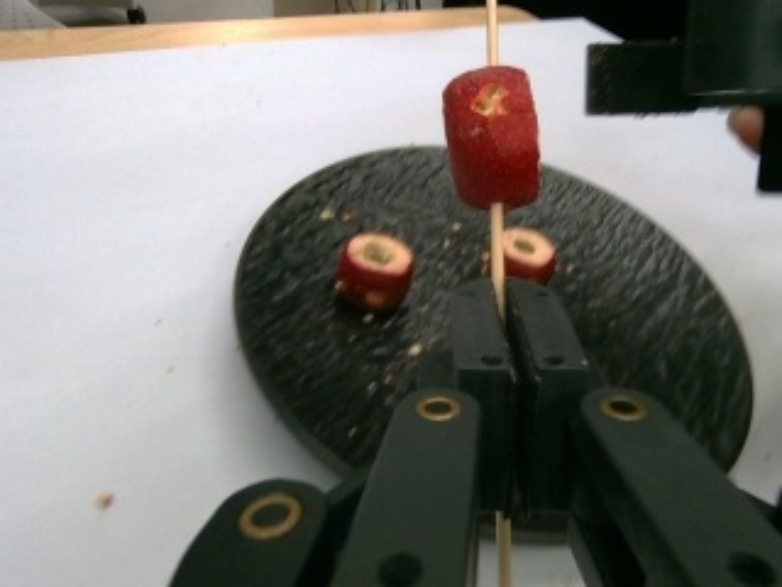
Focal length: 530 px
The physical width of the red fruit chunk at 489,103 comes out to 1.5 centimetres.
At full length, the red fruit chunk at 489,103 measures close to 2.2 centimetres.
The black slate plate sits 18.8 centimetres from the camera.
